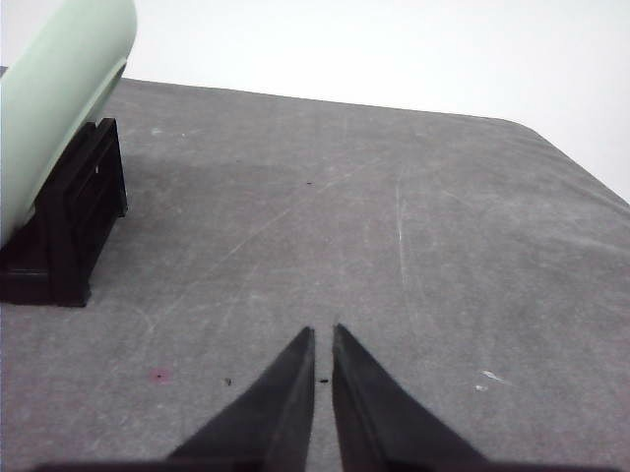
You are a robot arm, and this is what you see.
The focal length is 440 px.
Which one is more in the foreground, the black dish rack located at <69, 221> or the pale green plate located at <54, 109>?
The pale green plate.
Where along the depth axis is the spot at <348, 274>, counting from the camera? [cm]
33.5 cm.
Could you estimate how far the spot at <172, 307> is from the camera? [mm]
283 mm.
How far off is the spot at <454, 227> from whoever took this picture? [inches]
16.4 in.
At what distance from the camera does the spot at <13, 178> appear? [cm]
20.1 cm.
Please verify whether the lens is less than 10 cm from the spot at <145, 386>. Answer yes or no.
No.
